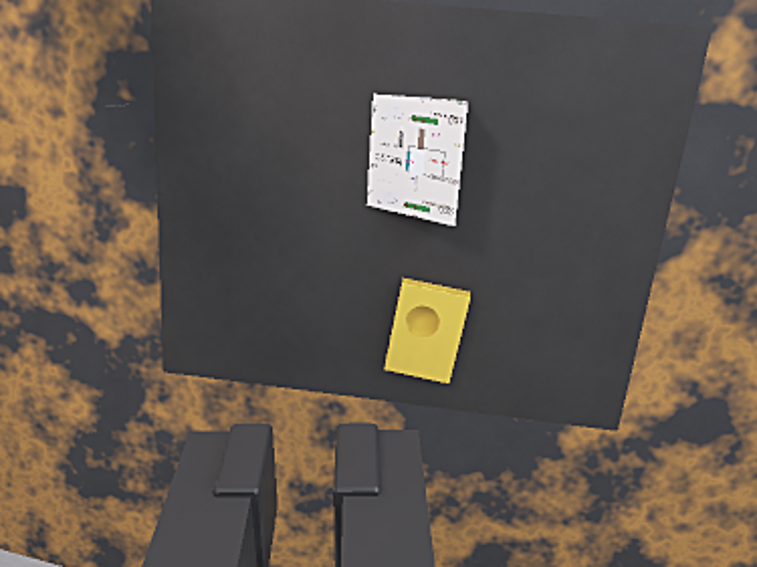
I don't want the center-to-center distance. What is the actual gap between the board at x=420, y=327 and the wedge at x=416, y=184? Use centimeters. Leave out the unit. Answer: 5.2
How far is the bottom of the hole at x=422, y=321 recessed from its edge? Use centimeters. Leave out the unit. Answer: 0.9
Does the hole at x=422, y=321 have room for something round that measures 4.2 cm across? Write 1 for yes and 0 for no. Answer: 0
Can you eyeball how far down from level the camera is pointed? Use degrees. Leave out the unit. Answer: 68
